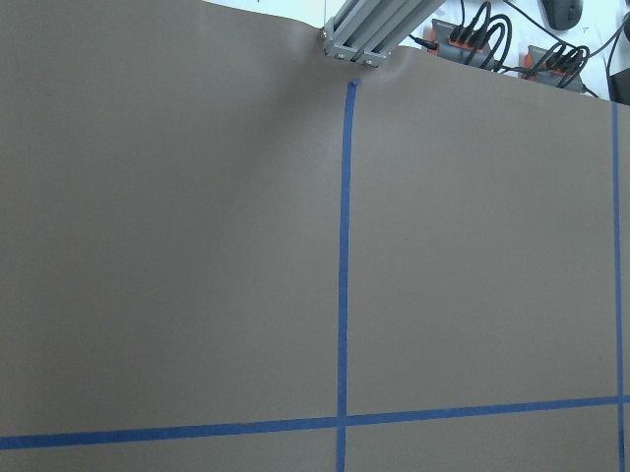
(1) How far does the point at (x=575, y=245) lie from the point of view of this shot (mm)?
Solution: 583 mm.
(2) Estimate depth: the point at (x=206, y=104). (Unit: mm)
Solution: 432 mm.
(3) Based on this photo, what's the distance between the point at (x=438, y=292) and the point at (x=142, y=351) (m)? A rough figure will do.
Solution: 0.31 m.
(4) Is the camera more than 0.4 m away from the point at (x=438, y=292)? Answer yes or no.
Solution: Yes.
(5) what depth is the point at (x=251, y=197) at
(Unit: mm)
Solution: 440 mm.
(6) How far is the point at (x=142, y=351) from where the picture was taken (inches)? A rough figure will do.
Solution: 16 in.
